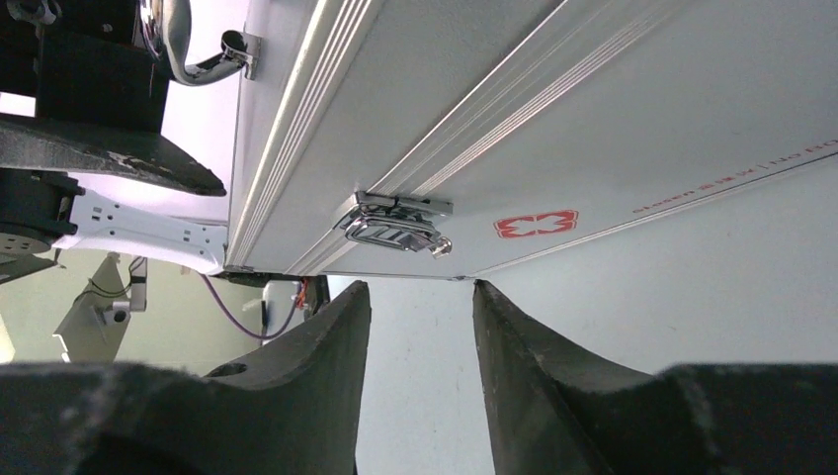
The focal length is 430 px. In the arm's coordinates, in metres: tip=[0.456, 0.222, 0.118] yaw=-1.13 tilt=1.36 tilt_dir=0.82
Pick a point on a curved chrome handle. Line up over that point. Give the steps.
Curved chrome handle: pixel (173, 35)
Going straight down, the gripper lands at: (612, 303)
Offset right in the picture ~ -0.007 m
Offset up in the picture ~ 0.075 m
Picture right, in the arm's axes = (cos(yaw), sin(yaw)) = (cos(-1.13), sin(-1.13)) = (0.427, -0.904)
Picture up, in the arm's axes = (-sin(yaw), cos(yaw)) = (0.904, 0.427)
Move = offset right * picture right + offset up * picture up = -0.007 * (0.427, -0.904) + 0.075 * (0.904, 0.427) = (0.065, 0.038) m
Target = tip + move = (0.456, 0.222) + (0.065, 0.038) = (0.521, 0.260) m
Distance to move = sqrt(0.065**2 + 0.038**2) = 0.075 m
Already lined up (within 0.02 m)? 0.075 >= 0.02, so no
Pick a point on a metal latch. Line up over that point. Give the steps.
Metal latch: pixel (385, 222)
Going straight down, the gripper lands at: (612, 303)
Offset right in the picture ~ 0.009 m, ignoring height (the point only appears left of the landing spot because of the viewpoint)
Offset up in the picture ~ 0.019 m
Picture right, in the arm's axes = (cos(yaw), sin(yaw)) = (cos(-1.13), sin(-1.13)) = (0.427, -0.904)
Picture up, in the arm's axes = (-sin(yaw), cos(yaw)) = (0.904, 0.427)
Move = offset right * picture right + offset up * picture up = 0.009 * (0.427, -0.904) + 0.019 * (0.904, 0.427) = (0.021, 0.000) m
Target = tip + move = (0.456, 0.222) + (0.021, 0.000) = (0.477, 0.222) m
Distance to move = sqrt(0.021**2 + 0.000**2) = 0.021 m
Already lined up (within 0.02 m)? 0.021 >= 0.02, so no
